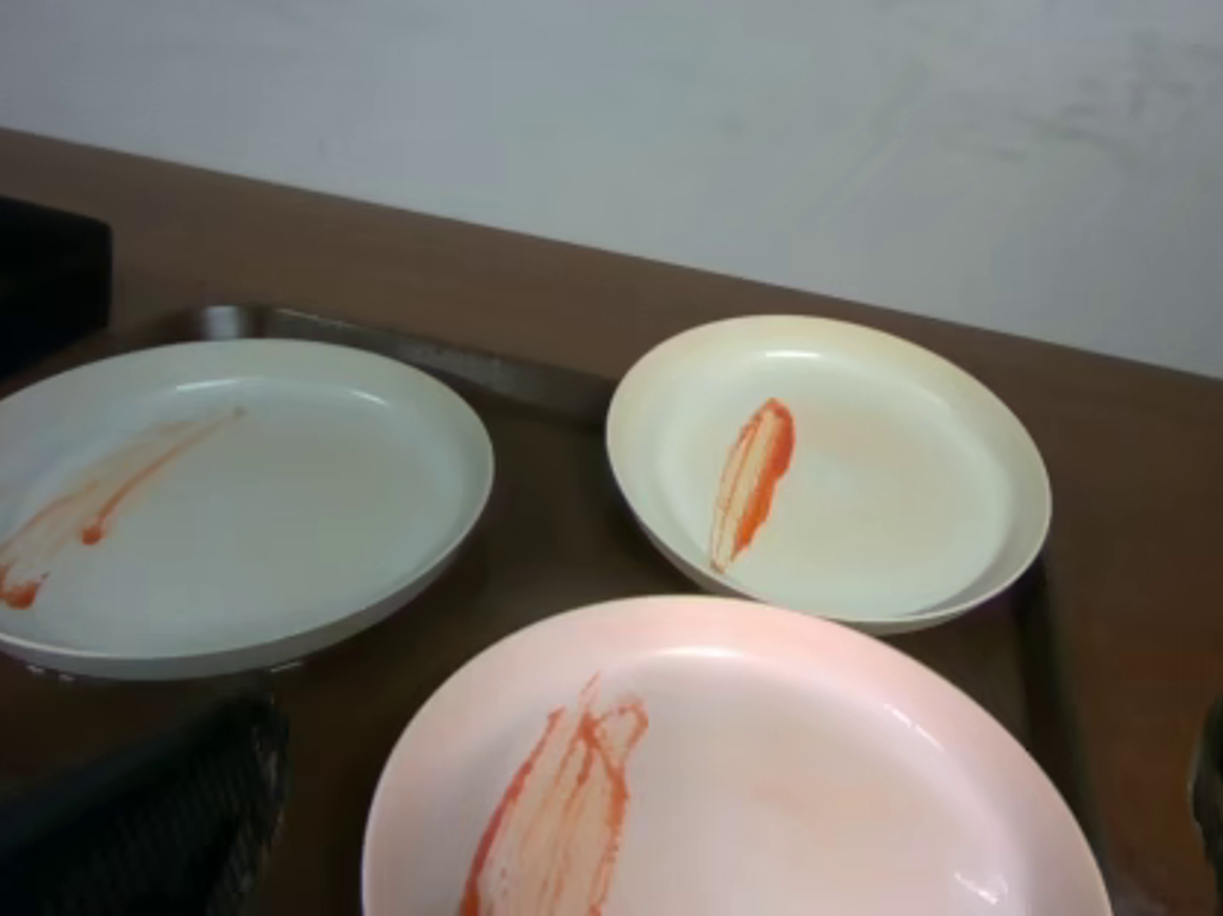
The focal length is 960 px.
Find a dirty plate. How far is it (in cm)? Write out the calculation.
Pixel: (823, 463)
Edges: (611, 409), (1043, 527)
Size in pixels = √((1043 − 611)² + (527 − 409)²) = 448 px
Physical size ≈ 18.2 cm
Depth = focal length × physical size / size in pixels = 960 × 18.2 / 448 = 39.0 cm
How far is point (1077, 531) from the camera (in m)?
0.433
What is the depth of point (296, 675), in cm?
29.4
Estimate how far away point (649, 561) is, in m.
0.367
